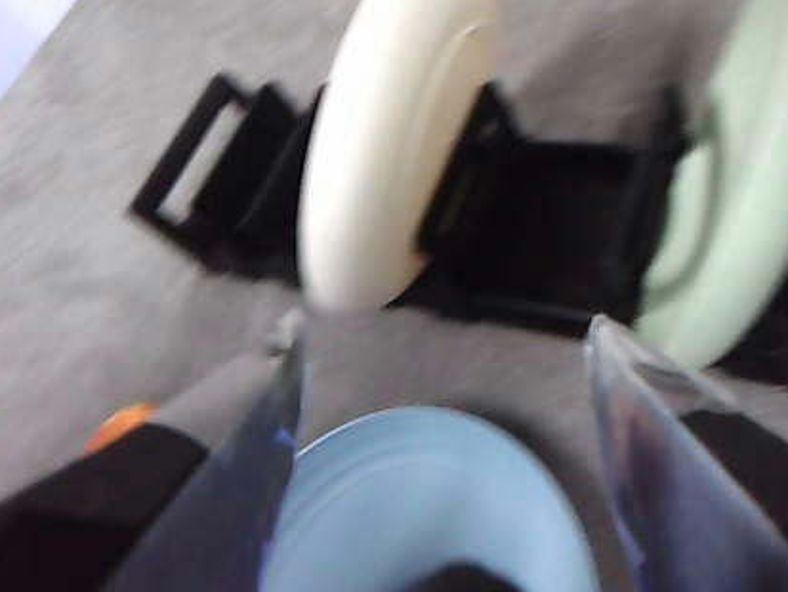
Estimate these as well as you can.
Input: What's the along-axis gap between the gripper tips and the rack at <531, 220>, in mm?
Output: 324 mm
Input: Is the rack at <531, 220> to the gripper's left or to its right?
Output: Right
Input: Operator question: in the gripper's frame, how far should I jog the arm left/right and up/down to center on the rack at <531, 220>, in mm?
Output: Right: 46 mm, then down: 124 mm
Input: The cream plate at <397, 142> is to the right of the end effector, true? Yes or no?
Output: No
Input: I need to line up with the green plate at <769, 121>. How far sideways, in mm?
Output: Right: 90 mm
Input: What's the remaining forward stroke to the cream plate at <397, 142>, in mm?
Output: 217 mm
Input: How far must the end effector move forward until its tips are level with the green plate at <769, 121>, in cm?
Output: 11.7 cm
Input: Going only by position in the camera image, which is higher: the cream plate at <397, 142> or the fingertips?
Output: The cream plate at <397, 142>
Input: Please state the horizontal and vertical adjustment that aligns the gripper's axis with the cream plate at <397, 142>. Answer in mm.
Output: Left: 21 mm, then down: 41 mm
